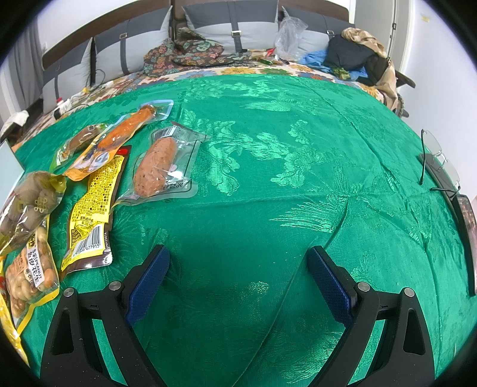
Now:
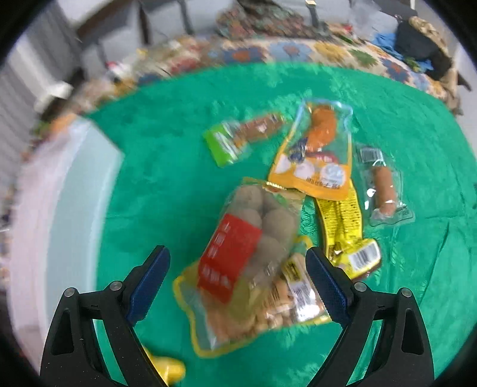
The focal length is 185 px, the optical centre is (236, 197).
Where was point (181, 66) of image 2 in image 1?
[99, 100]
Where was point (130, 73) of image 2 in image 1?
[69, 109]
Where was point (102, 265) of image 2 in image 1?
out of view
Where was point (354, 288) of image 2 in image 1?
on the gripper
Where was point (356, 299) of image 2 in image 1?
on the gripper
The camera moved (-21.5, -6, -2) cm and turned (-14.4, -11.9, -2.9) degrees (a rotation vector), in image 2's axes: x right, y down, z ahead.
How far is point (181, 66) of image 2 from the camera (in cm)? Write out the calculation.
Match in image 1: (99, 100)
Lens distortion: too large to triangulate
Depth by eye ≈ 55.5 cm
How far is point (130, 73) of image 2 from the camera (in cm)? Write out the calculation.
Match in image 1: (69, 109)
Lens distortion: too large to triangulate
Depth by eye ≈ 62.4 cm
